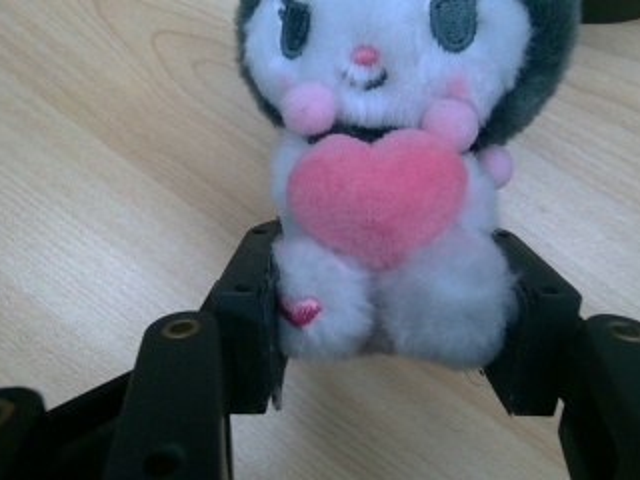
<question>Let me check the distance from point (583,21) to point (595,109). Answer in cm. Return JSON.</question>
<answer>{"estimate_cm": 3.6}</answer>
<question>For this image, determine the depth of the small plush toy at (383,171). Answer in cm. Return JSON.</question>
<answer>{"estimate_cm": 6.0}</answer>
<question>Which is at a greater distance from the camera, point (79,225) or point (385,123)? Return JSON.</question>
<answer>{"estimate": "point (79,225)"}</answer>
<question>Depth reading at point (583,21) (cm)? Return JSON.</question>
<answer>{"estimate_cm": 16.6}</answer>
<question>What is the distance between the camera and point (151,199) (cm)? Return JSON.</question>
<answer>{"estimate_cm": 16.6}</answer>
